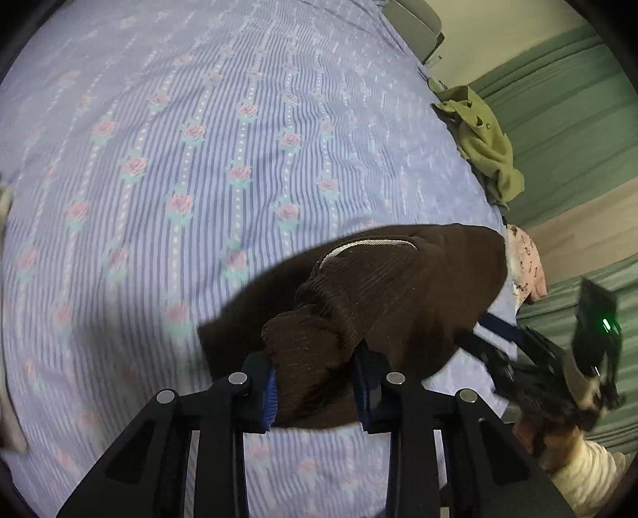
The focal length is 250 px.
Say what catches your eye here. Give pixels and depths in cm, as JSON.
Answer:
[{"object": "pink patterned cloth", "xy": [526, 263], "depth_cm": 89.2}]

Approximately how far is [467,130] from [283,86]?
72.6cm

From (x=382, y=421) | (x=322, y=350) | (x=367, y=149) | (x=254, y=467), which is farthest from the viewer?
(x=367, y=149)

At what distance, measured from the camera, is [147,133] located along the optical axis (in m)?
0.16

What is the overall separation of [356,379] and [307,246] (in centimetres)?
16.3

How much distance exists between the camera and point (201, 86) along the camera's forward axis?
198mm

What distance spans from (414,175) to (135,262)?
1.383 feet

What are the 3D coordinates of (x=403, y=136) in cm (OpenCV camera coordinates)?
(17.1, -26.1, 41.0)

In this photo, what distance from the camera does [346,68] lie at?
37.0cm

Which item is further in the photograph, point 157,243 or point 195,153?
point 195,153

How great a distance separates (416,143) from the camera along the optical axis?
1.439ft

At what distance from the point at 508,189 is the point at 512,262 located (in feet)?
1.13

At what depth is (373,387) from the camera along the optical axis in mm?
75

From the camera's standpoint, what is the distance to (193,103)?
0.19 meters

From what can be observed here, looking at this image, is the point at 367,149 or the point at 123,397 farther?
the point at 367,149

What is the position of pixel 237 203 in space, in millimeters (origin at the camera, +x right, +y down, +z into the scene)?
(-68, -57, 201)

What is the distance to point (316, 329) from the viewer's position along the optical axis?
101 millimetres

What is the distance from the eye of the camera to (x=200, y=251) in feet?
0.58
